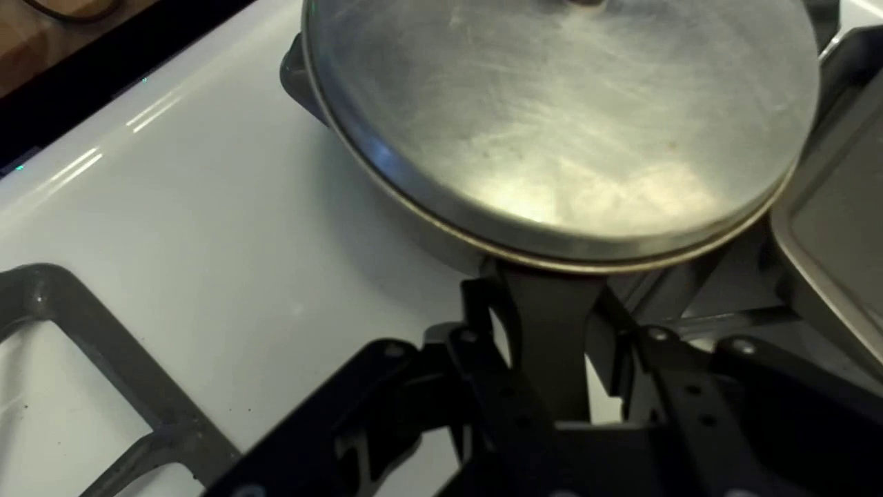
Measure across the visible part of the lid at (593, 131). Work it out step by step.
Actual span ≈ 13.4 cm
Edges: (341, 131), (808, 131)
Apparent span = 808 - 341 = 467 px
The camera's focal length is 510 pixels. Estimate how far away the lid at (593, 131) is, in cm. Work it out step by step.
Depth = focal length × actual span / apparent span = 510 × 13.4 / 467 = 14.6 cm
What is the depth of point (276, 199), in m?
0.26
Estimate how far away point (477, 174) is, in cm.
13.3
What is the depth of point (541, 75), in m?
0.14
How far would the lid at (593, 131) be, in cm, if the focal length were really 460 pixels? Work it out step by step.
Depth = focal length × actual span / apparent span = 460 × 13.4 / 467 = 13.2 cm
